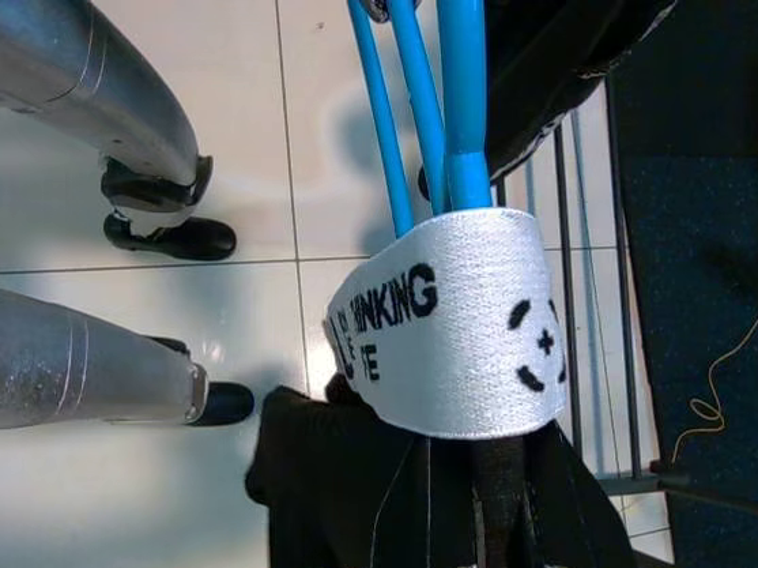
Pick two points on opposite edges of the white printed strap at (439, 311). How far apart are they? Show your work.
True size ~ 2.9 cm
Edges: (423, 223), (462, 437)
Size in pixels = sqrt((462 - 423)**2 + (437 - 223)**2) = 218 px
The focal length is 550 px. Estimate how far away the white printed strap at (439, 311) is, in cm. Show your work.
Depth = focal length * true size / size in pixels = 550 * 2.9 / 218 = 7.3 cm
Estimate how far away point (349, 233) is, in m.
0.790
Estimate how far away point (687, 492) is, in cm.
90.9
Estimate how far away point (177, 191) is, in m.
0.509
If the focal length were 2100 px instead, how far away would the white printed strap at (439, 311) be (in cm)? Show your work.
Depth = focal length * true size / size in pixels = 2100 * 2.9 / 218 = 27.9 cm
